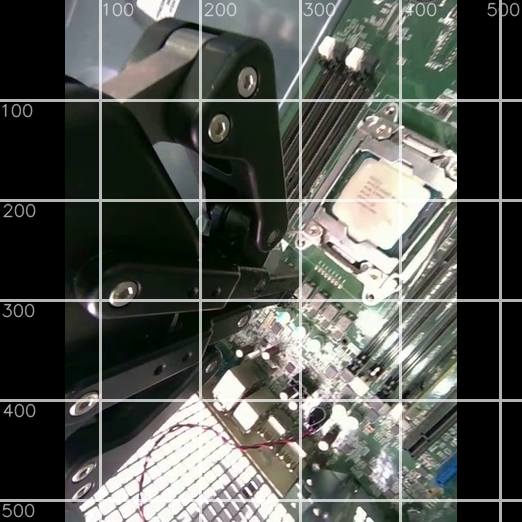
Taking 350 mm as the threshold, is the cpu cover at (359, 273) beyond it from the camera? no
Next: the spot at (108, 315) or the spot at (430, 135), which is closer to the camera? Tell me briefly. Going with the spot at (108, 315).
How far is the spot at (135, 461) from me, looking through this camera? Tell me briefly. Close to 157 mm.
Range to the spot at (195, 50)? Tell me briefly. I'd say 69 mm.
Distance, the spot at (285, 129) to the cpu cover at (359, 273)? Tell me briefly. It's about 110 mm.
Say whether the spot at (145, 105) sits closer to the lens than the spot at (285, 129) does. yes
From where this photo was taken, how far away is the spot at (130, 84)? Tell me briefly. It's roughly 65 mm from the lens.
